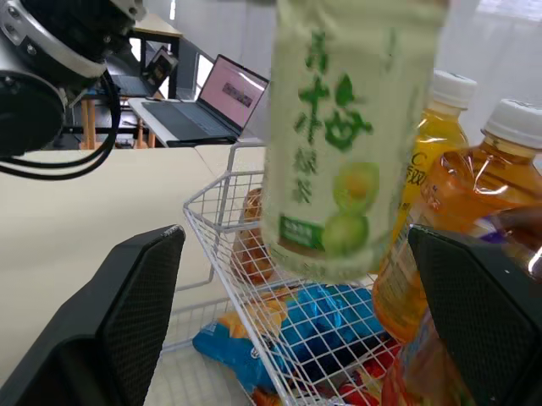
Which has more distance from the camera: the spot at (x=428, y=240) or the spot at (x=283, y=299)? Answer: The spot at (x=283, y=299), it's more distant.
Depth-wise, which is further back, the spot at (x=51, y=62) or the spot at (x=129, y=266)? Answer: The spot at (x=51, y=62) is more distant.
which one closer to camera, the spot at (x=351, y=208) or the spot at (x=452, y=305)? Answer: That would be the spot at (x=452, y=305).
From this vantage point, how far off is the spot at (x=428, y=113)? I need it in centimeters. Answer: Around 22.7 cm.
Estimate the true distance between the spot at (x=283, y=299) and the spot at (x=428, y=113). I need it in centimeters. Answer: Looks like 19.0 cm.
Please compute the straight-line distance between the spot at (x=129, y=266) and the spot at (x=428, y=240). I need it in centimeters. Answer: roughly 7.8 cm
